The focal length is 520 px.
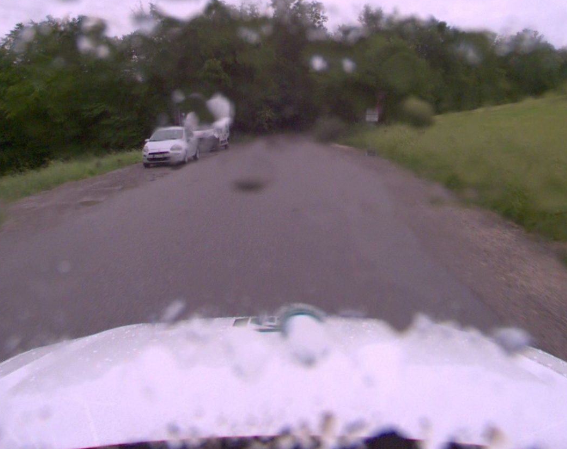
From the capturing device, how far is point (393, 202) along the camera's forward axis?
972 cm

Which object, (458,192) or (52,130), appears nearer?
(458,192)

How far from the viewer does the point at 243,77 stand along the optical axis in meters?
46.0

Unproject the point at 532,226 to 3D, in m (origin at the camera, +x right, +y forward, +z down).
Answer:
(3.76, 8.16, -0.01)

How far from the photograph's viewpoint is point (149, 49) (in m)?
45.7

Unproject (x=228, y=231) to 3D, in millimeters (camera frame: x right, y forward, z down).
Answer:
(-743, 7089, 76)

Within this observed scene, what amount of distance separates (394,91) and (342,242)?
3265 cm

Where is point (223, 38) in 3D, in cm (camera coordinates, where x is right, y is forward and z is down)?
(-533, 4352, -1597)

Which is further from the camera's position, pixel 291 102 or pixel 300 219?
pixel 291 102

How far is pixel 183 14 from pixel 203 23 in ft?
8.09

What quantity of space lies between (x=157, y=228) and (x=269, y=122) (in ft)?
188

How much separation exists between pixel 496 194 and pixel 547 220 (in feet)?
7.93

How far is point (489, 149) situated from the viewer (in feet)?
38.9

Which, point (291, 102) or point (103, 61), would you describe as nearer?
point (103, 61)

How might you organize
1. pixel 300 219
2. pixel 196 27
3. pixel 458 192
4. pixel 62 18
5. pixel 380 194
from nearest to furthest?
1. pixel 300 219
2. pixel 380 194
3. pixel 458 192
4. pixel 196 27
5. pixel 62 18

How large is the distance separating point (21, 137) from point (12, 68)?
6784 millimetres

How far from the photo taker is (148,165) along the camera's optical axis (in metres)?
19.6

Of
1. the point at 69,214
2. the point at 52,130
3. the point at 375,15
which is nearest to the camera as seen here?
the point at 69,214

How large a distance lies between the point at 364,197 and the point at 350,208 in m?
1.29

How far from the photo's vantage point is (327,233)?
700 centimetres

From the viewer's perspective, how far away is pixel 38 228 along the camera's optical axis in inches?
300

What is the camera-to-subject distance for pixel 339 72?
125 ft

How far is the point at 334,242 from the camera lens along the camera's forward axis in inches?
258
